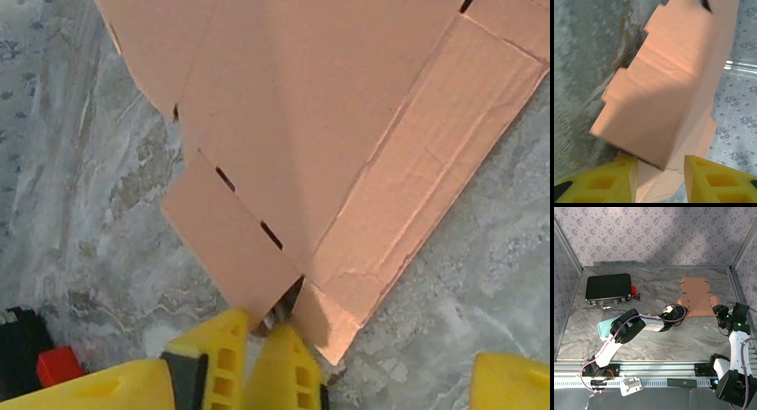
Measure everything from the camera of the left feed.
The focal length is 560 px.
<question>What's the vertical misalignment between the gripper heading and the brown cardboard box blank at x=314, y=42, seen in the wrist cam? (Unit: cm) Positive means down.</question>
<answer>-1.6</answer>
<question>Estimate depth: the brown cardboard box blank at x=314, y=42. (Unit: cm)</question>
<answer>25.4</answer>
